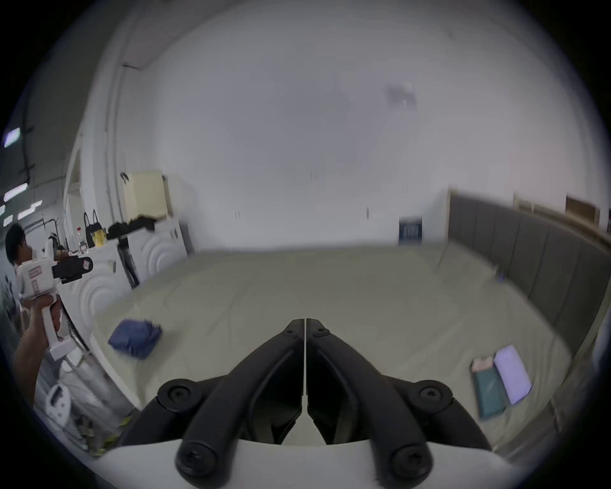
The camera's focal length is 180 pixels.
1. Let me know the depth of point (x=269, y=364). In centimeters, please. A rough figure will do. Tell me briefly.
Looking through the camera, point (x=269, y=364) is about 6 cm away.
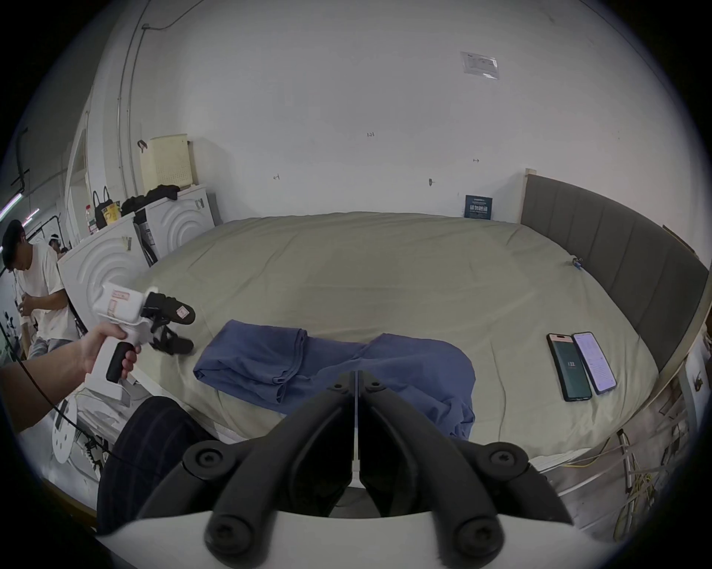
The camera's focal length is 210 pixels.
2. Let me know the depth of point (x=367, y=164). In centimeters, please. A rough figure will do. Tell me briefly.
Looking through the camera, point (x=367, y=164) is about 109 cm away.
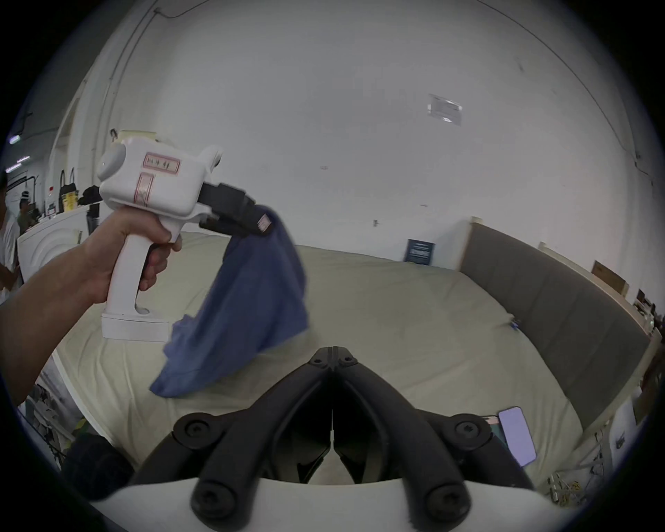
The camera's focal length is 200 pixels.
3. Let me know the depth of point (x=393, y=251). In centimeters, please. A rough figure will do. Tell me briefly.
Looking through the camera, point (x=393, y=251) is about 116 cm away.
